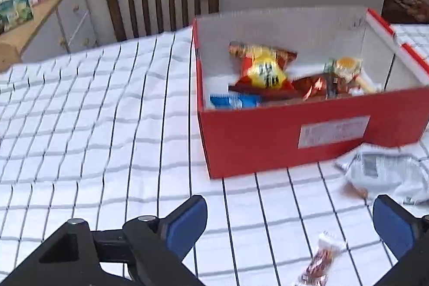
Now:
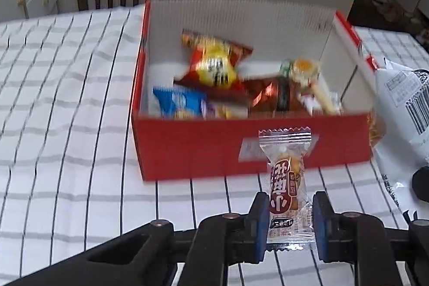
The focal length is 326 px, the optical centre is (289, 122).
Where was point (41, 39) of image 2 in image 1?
[93, 68]
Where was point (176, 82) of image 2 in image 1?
[230, 88]
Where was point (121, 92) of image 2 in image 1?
[179, 105]
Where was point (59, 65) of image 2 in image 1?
[115, 88]
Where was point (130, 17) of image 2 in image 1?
[176, 39]
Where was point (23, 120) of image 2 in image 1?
[86, 139]
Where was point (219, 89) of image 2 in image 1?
[272, 90]
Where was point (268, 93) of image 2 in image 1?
[317, 86]
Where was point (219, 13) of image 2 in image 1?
[261, 23]
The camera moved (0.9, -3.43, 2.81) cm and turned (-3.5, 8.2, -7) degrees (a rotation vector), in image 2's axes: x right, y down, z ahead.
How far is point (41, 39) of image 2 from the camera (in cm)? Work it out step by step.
Match in image 1: (93, 68)
Lens distortion: too large to triangulate
Depth ≈ 41.7 cm
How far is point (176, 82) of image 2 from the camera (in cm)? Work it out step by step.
Match in image 1: (230, 88)
Lens distortion: too large to triangulate
Depth ≈ 38.0 cm
